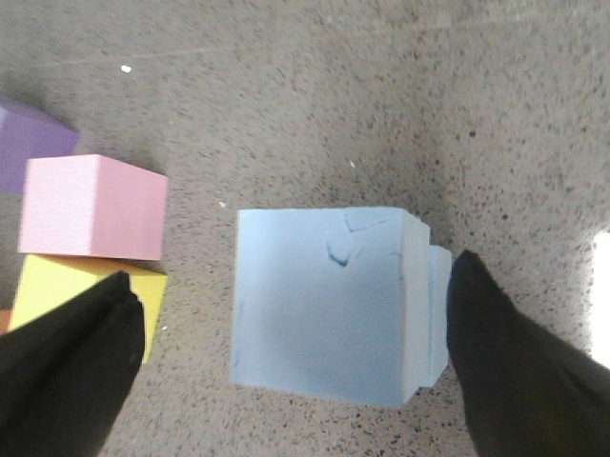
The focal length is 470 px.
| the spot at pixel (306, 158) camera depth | 29.2 cm |
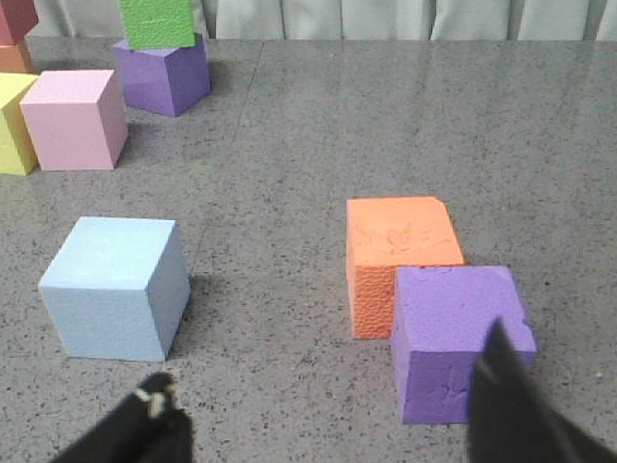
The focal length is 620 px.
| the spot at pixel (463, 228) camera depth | 45.5 cm |
